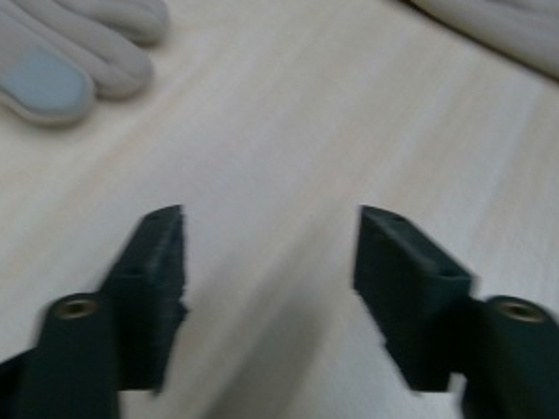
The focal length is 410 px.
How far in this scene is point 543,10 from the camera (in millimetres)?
205

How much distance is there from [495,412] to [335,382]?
0.06 m

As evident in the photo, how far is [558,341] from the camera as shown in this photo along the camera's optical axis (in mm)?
65

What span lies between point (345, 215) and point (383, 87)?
6.5 cm

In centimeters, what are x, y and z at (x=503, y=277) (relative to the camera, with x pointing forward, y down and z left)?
(14.1, 2.2, -7.2)

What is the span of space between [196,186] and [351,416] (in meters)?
0.08

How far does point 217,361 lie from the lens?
0.11 metres

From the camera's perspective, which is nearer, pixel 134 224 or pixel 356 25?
pixel 134 224

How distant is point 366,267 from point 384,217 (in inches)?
0.50

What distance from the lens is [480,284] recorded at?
0.14m

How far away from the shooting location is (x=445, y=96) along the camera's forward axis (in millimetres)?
177

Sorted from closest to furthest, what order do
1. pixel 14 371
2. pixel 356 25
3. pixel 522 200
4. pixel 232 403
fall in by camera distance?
pixel 14 371 < pixel 232 403 < pixel 522 200 < pixel 356 25

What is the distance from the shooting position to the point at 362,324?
126 mm

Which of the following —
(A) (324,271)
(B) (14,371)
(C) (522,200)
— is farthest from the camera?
(C) (522,200)

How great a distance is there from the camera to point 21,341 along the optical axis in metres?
0.11

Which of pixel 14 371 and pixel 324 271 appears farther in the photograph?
pixel 324 271

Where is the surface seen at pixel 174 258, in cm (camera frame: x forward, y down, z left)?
(8.6, 1.1, 2.3)

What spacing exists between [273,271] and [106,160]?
0.07 m

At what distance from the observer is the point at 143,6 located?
0.17m

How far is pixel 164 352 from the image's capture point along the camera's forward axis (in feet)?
0.24

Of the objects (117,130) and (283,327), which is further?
(117,130)

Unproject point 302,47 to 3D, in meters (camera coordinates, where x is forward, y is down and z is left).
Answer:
(0.180, -0.070, -0.009)

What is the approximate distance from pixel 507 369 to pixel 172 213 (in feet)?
0.23
